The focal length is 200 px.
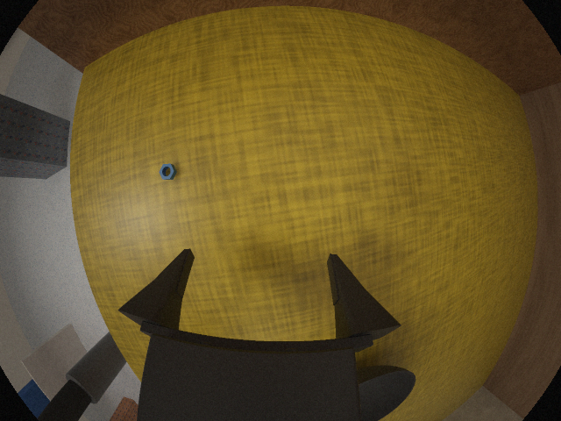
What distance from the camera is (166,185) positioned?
15.2 cm

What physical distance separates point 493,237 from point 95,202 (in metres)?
0.563

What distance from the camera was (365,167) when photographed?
0.549 feet

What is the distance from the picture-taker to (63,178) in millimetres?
788

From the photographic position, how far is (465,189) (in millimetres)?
184

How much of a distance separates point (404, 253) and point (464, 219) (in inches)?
4.74

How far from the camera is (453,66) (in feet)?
0.575

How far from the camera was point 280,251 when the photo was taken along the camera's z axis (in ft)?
0.539

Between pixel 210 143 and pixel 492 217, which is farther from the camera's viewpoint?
pixel 492 217

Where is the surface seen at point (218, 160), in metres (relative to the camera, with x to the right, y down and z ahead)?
(-0.051, -0.041, 0.155)

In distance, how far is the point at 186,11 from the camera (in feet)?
0.414

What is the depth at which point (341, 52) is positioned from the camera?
159 mm

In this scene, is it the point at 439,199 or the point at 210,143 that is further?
the point at 439,199

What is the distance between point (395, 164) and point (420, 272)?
0.411 feet

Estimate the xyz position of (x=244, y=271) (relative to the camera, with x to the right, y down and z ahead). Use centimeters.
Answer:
(-3.0, 5.2, 16.3)

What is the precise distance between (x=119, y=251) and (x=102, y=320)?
1.542 meters
